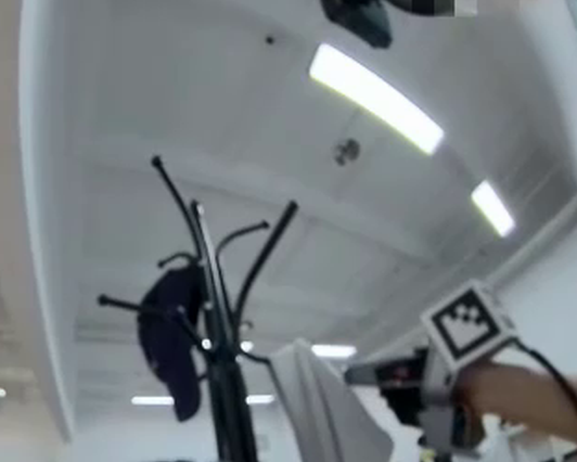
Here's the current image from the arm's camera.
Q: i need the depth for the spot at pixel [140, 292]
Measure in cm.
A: The camera is 326.1cm from the spot at pixel [140, 292].
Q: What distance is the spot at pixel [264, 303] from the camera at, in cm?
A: 443.7cm, roughly.
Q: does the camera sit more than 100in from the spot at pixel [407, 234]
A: yes
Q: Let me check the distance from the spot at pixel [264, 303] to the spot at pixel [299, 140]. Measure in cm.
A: About 253.8cm, straight-line.
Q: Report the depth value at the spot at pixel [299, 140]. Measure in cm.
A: Looks like 296.0cm.
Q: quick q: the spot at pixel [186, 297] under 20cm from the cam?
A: no
